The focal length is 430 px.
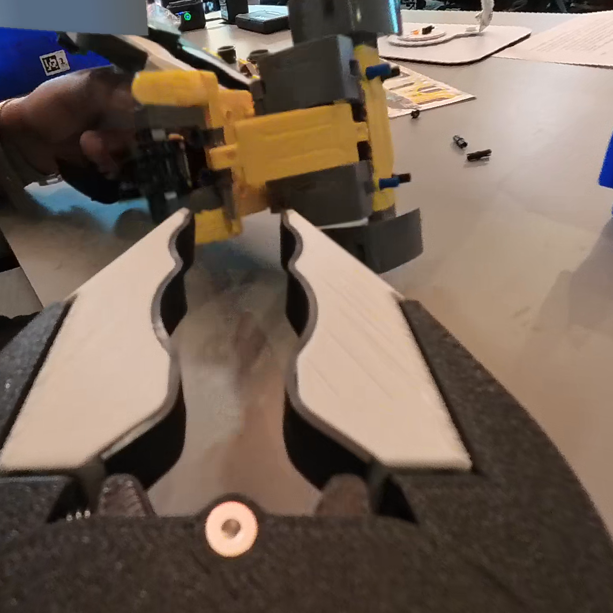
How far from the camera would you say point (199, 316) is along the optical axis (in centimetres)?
22.3

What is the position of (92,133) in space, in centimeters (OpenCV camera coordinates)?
(-14.1, -11.4, 25.4)

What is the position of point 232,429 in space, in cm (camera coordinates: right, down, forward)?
(-3.2, 4.8, 17.7)

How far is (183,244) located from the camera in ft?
0.387

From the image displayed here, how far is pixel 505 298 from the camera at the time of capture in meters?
0.225

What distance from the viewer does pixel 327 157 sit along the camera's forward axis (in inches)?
6.57

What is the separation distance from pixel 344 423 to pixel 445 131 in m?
0.355

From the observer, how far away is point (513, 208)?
0.279 m

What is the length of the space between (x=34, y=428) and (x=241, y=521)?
0.117 ft

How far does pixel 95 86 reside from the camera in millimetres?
236

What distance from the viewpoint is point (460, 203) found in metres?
0.287

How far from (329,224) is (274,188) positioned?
0.094 ft

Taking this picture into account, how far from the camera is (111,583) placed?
1.91 inches

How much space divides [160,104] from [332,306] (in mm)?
106

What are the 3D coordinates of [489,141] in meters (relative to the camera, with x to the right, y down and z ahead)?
(0.139, -0.131, 0.349)

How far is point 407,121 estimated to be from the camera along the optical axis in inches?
15.29
